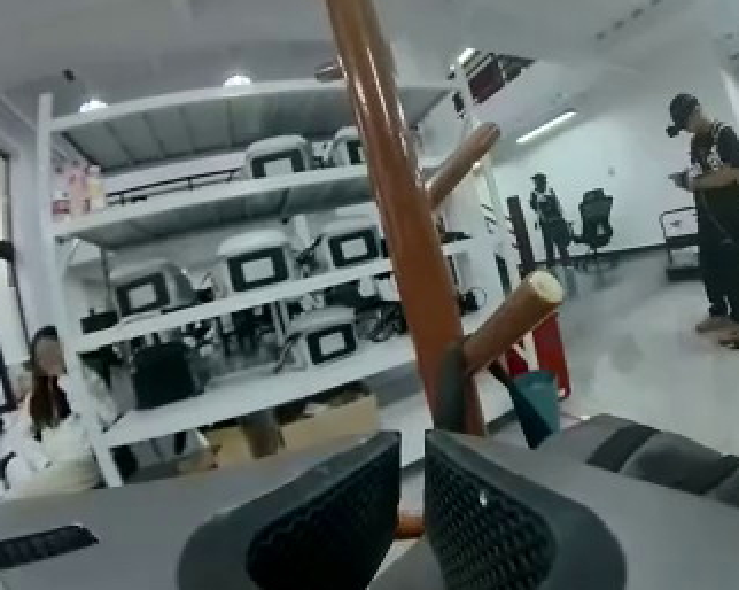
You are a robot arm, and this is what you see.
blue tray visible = no
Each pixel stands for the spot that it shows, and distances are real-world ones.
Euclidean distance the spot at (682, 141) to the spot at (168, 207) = 16 ft
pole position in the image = (370, 118)
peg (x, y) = (515, 317)
